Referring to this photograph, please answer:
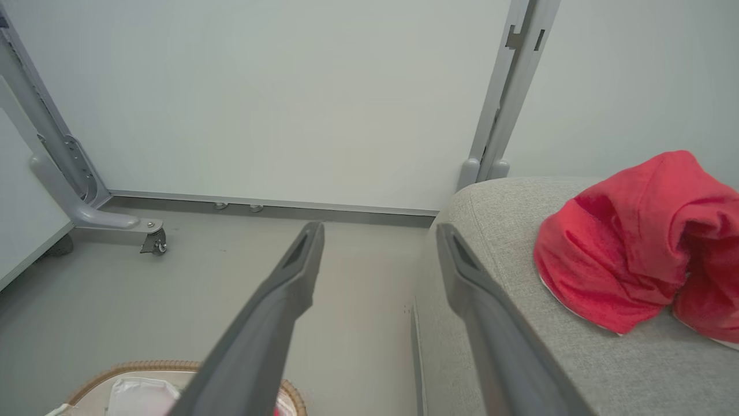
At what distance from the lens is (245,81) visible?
53.1 centimetres

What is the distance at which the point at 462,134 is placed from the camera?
1.914ft

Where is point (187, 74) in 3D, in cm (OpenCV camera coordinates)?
(-34.4, -24.9, 52.4)

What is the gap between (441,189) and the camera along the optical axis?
665mm

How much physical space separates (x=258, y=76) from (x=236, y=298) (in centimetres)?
43.3

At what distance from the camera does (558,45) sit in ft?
1.559

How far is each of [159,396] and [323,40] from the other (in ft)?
1.892

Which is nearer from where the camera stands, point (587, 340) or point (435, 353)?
point (587, 340)

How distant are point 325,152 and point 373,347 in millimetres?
399

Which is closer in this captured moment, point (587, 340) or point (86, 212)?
point (587, 340)

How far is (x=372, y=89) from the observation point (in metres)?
0.535

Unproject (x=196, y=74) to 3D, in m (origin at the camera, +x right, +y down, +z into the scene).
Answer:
(-0.327, -0.248, 0.524)

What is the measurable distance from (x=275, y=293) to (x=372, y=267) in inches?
22.56

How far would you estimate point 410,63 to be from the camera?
505mm

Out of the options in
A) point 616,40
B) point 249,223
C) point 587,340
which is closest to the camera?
point 587,340

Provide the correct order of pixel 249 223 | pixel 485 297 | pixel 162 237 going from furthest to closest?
pixel 249 223 → pixel 162 237 → pixel 485 297

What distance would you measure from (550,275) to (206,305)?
0.582 meters

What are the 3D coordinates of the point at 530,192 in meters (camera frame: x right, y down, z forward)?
(0.190, -0.017, 0.331)

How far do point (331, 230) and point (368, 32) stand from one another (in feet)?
1.479

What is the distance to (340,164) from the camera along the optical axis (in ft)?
2.077

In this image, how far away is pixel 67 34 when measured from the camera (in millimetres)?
479

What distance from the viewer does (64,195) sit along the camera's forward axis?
55.8 cm
